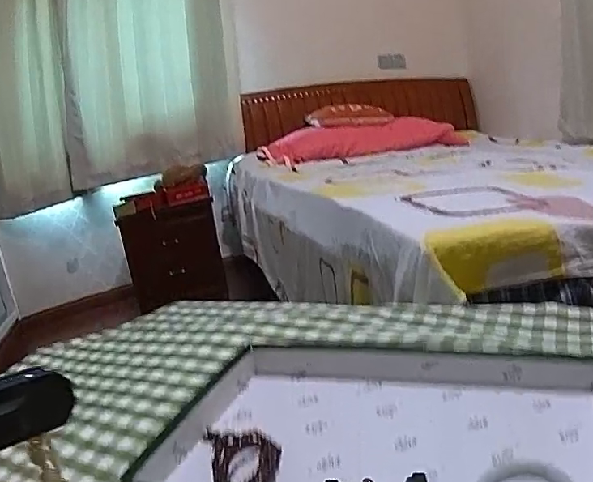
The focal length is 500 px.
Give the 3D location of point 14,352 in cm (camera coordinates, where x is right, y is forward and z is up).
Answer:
(-140.3, 211.8, -44.4)

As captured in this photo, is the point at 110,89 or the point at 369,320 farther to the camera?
the point at 110,89

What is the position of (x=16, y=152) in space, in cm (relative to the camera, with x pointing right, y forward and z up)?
(-142.3, 223.6, 53.7)

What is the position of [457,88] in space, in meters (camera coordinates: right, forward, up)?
(0.922, 2.828, 0.970)

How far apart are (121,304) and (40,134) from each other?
100.2cm

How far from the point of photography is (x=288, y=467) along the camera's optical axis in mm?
329

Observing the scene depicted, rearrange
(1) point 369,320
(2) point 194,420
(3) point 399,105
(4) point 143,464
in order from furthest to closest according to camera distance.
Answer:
(3) point 399,105 → (1) point 369,320 → (2) point 194,420 → (4) point 143,464

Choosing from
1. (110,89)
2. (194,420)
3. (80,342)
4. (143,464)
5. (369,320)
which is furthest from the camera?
(110,89)

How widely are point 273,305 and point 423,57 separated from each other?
2.52 meters

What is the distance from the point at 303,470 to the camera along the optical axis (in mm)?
323

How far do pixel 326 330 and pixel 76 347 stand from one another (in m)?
0.37

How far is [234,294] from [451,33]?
6.650ft

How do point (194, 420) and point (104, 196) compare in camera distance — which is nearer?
point (194, 420)

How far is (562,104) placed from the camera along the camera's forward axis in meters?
2.01

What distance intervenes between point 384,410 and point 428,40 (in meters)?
2.86

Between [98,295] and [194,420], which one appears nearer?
[194,420]

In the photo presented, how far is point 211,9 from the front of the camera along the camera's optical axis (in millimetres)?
2326

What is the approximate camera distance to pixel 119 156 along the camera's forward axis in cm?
238.4

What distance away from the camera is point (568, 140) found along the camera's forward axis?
2019mm

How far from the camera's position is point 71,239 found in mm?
2471

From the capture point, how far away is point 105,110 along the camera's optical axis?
231.4 centimetres

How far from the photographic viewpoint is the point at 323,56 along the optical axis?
267.6cm

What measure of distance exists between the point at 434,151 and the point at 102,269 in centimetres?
176.2
